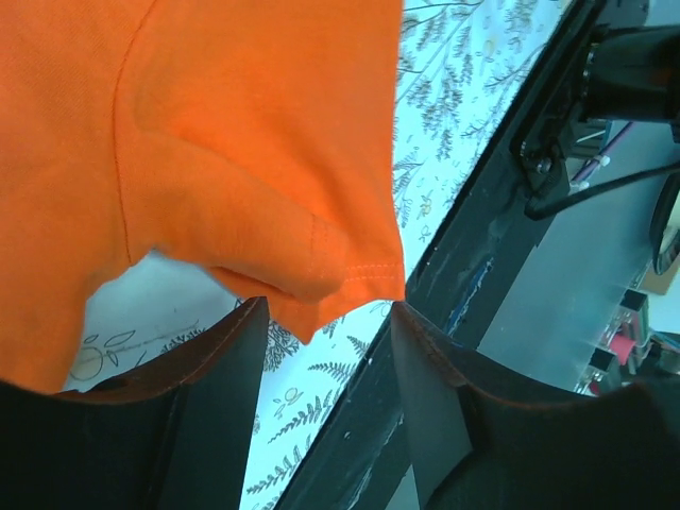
Q: the orange fabric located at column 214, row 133 less than 5.7 cm from the end effector fingertips
A: nope
